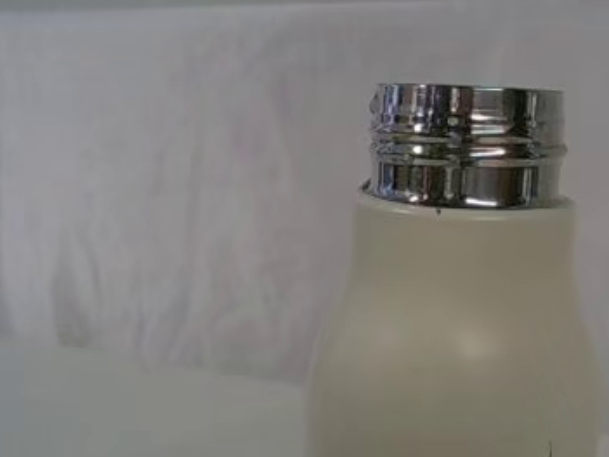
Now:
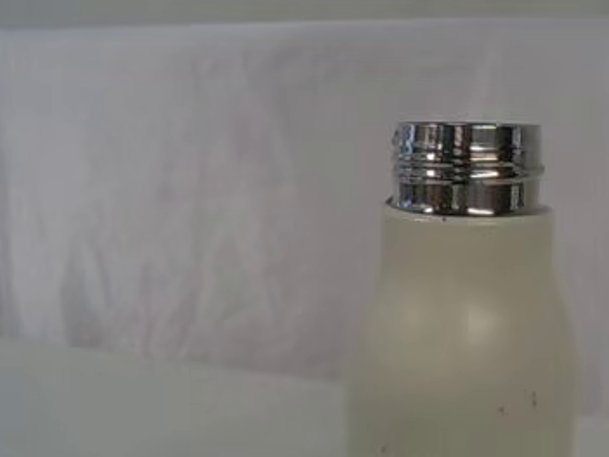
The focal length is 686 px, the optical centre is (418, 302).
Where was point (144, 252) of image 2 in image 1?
[136, 248]
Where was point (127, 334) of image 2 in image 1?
[118, 333]
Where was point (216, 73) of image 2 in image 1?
[212, 60]
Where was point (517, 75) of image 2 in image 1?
[532, 64]
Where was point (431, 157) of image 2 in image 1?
moved
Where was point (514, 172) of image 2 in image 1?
moved
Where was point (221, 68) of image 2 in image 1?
[218, 54]
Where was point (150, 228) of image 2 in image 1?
[142, 222]
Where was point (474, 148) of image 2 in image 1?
moved
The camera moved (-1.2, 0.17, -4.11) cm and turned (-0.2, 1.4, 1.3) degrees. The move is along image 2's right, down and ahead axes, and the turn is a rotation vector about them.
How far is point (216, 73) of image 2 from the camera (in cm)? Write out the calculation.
In image 1: (212, 60)
Lens distortion: small
Without the rotation = (212, 60) rotated by (0.2, -1.4, -1.3) degrees = (188, 60)
Shift in x = 188 - 216 = -28 px
Pixels from centre = 188 - 418 = -230 px
Depth = (focal length × move right - pixels from centre × move ahead) / shift = (686 × (-1.2) - (-230) × (-4.11)) / (-28) = (-823.2 - 945.3) / (-28) = -1768.5 / (-28) = 63.2 cm
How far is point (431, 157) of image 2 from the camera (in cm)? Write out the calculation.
In image 1: it moved, so can't triangulate
Depth ≈ 17.8 cm
